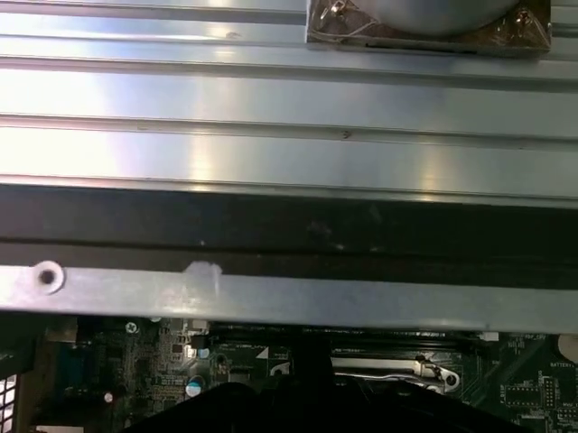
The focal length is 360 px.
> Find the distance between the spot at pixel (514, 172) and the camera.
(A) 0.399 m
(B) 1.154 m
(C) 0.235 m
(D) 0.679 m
(C) 0.235 m
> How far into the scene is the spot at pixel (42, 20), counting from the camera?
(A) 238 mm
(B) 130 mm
(A) 238 mm
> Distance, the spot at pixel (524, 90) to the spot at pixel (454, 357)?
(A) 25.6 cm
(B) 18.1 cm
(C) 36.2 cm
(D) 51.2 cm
(B) 18.1 cm
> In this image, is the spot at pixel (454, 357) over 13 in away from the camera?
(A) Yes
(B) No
(B) No
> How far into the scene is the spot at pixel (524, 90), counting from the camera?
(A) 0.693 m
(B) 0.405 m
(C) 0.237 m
(C) 0.237 m
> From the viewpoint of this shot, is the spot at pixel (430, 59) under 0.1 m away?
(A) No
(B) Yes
(A) No
